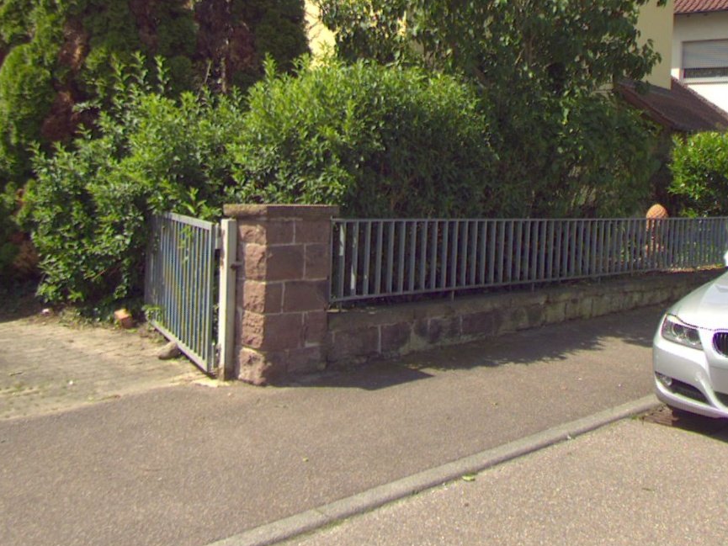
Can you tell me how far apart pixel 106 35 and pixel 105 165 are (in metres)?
1.35

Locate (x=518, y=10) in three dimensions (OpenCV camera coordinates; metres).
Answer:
(1.57, -2.57, 8.36)

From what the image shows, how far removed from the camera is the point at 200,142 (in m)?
7.20

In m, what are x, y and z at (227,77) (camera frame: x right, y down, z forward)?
(-1.53, -2.10, 9.18)

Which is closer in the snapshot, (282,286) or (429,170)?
(282,286)

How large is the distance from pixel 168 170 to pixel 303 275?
199 centimetres

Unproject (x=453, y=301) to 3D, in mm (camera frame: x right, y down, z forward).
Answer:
(753, 227, 7228)

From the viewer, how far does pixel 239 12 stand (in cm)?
899

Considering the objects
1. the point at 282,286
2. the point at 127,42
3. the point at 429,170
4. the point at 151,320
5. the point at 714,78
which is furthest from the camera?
the point at 714,78

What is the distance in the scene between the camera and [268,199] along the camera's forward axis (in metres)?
6.99

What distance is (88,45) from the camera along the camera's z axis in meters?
8.29

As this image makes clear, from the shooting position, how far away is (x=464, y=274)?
8343 mm

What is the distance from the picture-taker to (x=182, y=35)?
27.9ft

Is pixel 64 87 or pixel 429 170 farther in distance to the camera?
pixel 64 87

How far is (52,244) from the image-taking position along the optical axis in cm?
801

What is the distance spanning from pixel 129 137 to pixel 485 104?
3449mm

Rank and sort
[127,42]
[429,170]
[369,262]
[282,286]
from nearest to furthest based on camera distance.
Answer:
[282,286], [369,262], [429,170], [127,42]

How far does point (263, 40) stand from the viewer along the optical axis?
895cm

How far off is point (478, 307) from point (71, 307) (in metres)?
4.07

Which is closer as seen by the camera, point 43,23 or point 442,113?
point 442,113

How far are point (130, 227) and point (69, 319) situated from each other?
1131mm

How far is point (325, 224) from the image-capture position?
6.06 metres

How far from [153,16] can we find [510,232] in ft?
14.4
